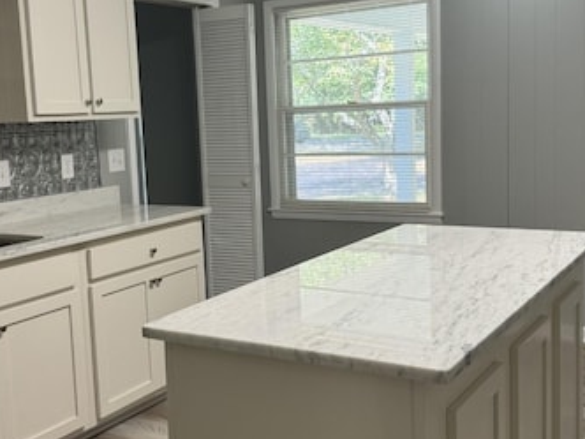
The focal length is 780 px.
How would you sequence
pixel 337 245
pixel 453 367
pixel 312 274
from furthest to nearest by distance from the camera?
pixel 337 245 → pixel 312 274 → pixel 453 367

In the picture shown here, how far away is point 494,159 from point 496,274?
251cm

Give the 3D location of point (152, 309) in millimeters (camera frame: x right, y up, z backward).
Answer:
(-649, -415, -3611)

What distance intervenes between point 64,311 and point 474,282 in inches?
68.8

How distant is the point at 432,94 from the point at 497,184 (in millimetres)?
659

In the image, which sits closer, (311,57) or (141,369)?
(141,369)

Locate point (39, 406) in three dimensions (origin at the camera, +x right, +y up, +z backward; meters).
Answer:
(-0.99, -0.73, -3.05)

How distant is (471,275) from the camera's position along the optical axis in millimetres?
2216

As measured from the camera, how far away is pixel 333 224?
17.0 feet

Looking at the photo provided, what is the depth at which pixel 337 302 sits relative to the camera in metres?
1.98

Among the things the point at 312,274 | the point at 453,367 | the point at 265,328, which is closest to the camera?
the point at 453,367

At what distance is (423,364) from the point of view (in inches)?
58.9

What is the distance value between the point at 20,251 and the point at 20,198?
2.72ft

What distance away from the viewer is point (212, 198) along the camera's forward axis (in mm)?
5011

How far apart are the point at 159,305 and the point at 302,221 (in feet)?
5.96

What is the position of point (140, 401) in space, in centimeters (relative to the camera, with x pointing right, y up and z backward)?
(-70, -84, -361)

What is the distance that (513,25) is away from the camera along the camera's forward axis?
4.44 metres

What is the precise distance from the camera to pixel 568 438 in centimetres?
257

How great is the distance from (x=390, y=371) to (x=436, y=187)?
3.40 m

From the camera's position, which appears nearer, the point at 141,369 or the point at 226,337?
the point at 226,337

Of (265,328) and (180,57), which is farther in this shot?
(180,57)

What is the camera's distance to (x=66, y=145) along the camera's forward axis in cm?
390

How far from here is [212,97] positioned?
16.0 feet
